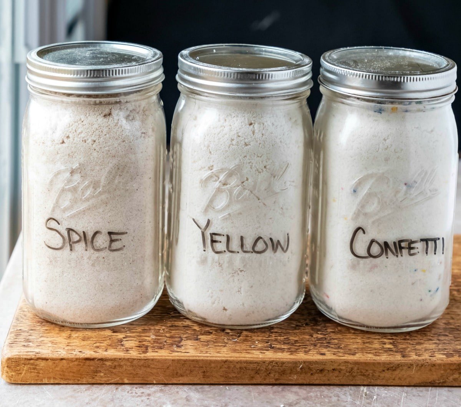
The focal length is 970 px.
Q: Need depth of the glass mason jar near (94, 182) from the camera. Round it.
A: 63 cm
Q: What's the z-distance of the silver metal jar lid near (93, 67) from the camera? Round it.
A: 61 cm
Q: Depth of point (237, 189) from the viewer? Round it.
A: 63 cm
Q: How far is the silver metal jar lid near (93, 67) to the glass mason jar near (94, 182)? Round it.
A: 7 cm
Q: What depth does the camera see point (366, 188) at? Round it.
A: 64 cm
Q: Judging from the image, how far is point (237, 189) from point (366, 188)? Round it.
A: 9 cm
